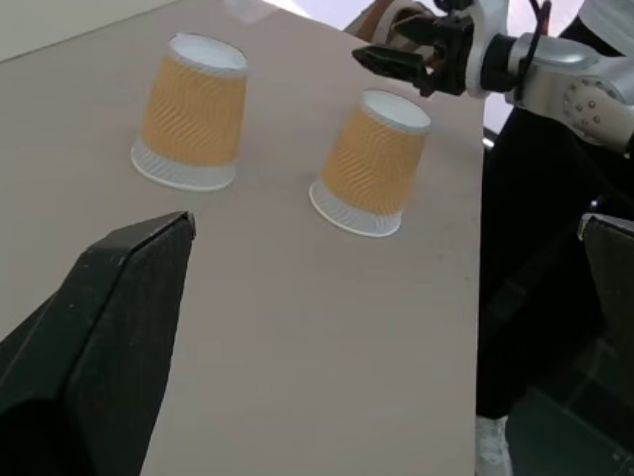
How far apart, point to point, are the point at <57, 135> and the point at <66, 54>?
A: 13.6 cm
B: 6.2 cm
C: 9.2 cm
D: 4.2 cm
A

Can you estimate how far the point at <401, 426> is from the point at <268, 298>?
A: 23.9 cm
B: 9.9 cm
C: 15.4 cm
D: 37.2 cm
B

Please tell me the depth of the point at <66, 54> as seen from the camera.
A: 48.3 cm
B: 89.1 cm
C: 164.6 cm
A

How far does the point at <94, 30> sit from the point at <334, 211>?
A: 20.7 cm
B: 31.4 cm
B

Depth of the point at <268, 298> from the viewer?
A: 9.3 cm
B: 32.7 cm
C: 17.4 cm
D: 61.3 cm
B

